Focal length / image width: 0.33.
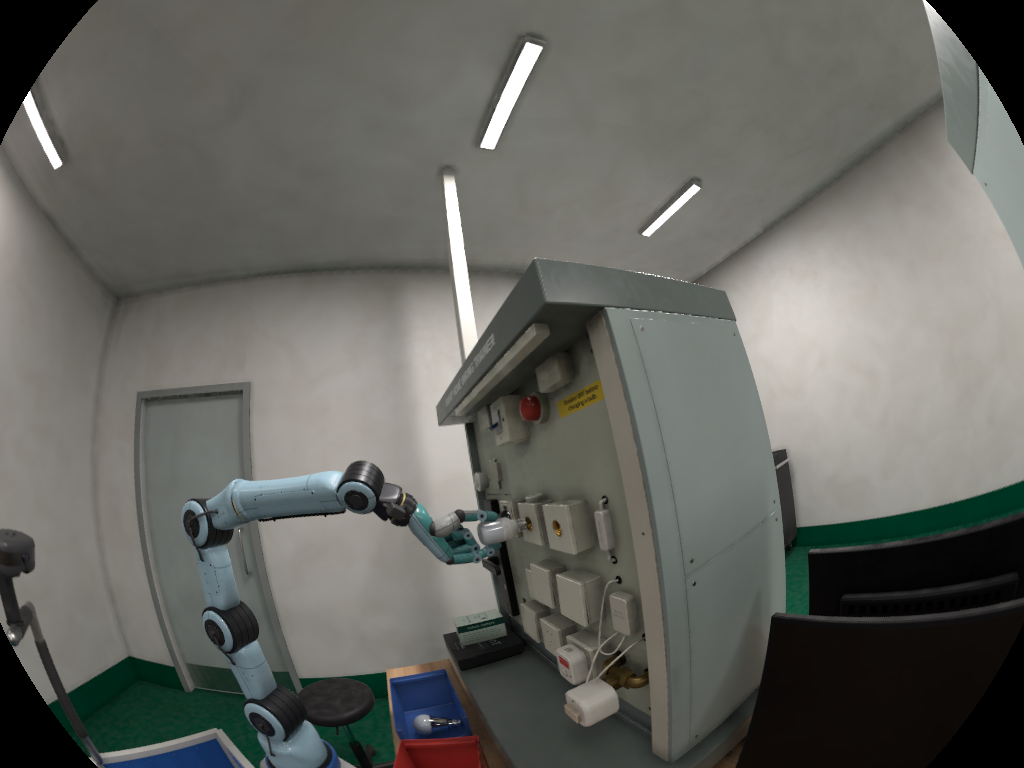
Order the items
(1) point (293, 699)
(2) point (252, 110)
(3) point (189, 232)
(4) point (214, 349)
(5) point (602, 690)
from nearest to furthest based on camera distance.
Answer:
1. (5) point (602, 690)
2. (1) point (293, 699)
3. (2) point (252, 110)
4. (3) point (189, 232)
5. (4) point (214, 349)

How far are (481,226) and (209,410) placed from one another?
7.120 ft

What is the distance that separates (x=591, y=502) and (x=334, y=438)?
5.782 ft

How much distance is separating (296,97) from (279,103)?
0.275 feet

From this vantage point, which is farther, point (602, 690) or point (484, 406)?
point (484, 406)

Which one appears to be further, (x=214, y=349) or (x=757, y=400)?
(x=214, y=349)

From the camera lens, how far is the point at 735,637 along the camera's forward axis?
0.35 m

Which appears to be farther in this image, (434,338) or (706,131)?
(434,338)

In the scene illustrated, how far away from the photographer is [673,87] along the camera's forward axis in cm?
108.8

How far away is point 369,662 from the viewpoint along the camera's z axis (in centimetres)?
144.5

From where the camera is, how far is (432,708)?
584 millimetres

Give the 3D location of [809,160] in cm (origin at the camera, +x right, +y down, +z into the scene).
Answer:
(217.1, -163.1, 140.8)

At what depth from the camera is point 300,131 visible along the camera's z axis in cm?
103.4

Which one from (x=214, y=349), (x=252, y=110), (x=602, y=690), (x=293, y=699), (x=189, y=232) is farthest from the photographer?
(x=214, y=349)

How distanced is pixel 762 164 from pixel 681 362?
2363 millimetres

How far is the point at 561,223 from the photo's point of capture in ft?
7.03

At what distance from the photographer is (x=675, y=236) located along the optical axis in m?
2.41

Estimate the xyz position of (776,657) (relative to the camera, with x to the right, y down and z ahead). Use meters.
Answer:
(0.309, 0.319, 0.216)

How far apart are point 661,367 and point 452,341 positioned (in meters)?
1.97

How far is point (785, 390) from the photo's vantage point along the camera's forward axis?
235.9cm

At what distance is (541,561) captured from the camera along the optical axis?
0.67 metres

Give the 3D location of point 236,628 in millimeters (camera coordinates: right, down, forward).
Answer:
(-582, 517, 414)

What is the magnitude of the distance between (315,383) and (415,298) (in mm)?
905
